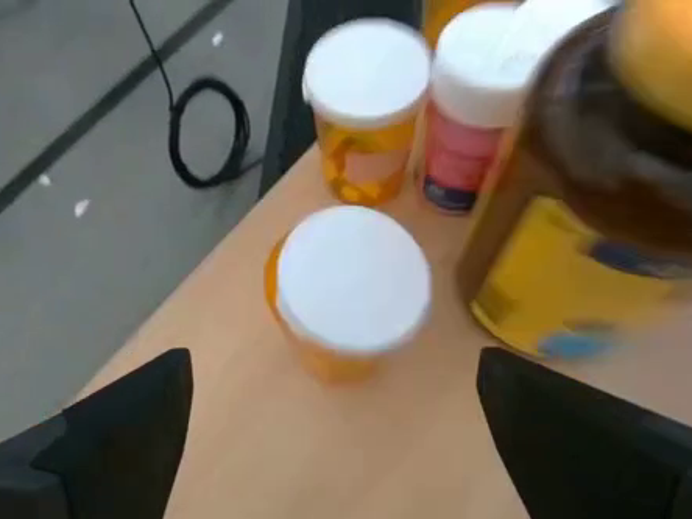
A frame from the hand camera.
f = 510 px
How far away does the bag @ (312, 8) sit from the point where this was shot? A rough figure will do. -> not in view
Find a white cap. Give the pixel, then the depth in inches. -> (338, 304), 6 in
